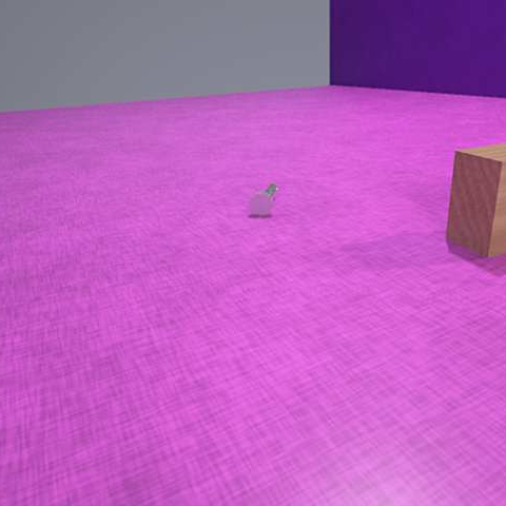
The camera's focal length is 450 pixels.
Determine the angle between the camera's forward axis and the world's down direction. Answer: 66°
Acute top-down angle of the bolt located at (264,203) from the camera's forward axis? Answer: 16°
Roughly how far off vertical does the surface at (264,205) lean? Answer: 0°
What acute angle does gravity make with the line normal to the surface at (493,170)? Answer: 90°
